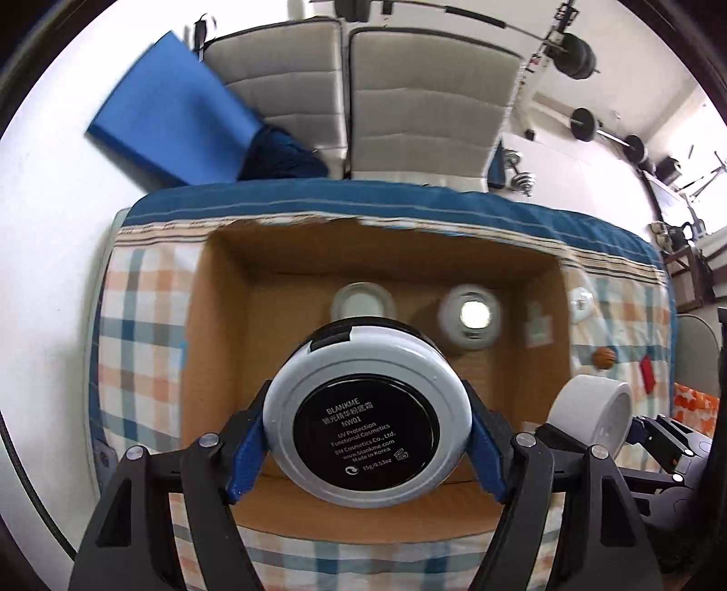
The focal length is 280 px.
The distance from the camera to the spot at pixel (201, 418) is 19.9 centimeters.
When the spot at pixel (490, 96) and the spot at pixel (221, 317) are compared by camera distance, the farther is the spot at pixel (490, 96).
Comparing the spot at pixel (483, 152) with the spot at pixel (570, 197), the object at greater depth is the spot at pixel (570, 197).
